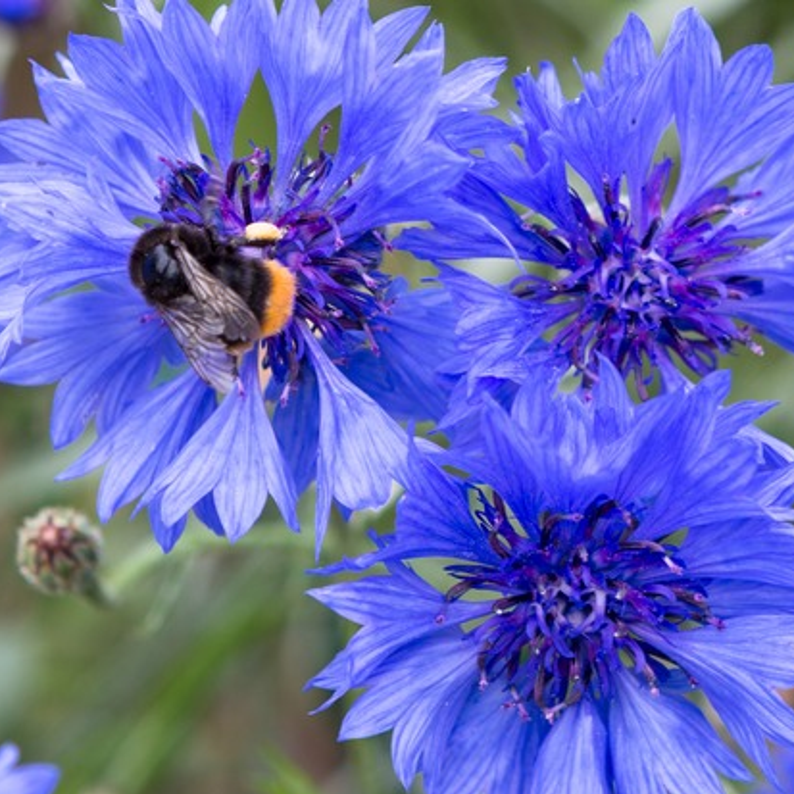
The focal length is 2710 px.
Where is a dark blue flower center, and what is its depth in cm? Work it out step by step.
Pixel: (575, 602)
Opposite edges: (446, 598), (719, 621)
Span in the image = √((719 - 446)² + (621 - 598)²) = 274 px
Real span ≈ 2.1 cm
Depth = focal length × real span / span in the image = 2710 × 2.1 / 274 = 20.8 cm
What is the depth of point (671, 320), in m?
0.209
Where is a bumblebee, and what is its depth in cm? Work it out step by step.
Pixel: (214, 293)
Opposite edges: (150, 229), (260, 337)
Span in the image = √((260 - 150)² + (337 - 229)²) = 154 px
Real span ≈ 1.2 cm
Depth = focal length × real span / span in the image = 2710 × 1.2 / 154 = 21.1 cm
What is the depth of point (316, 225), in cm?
21.3
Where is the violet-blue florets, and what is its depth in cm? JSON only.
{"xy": [677, 225], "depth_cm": 21.5}
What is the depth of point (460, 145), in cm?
19.9
